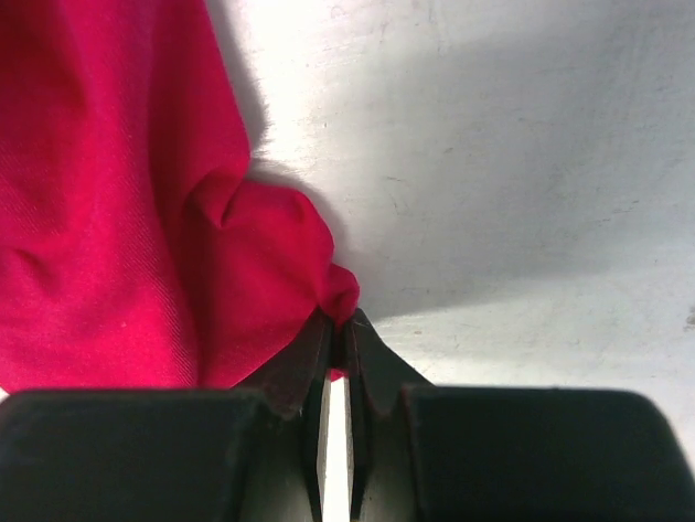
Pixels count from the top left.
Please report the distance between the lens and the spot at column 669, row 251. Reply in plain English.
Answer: About 12.4 cm from the camera.
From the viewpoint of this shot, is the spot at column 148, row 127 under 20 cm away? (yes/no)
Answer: yes
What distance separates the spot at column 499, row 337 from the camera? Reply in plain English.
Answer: Maybe 15.3 cm.
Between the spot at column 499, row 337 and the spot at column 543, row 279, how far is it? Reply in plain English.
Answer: It comes to 2.9 cm.
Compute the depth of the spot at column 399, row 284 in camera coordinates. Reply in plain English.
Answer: Estimated at 14.0 cm.
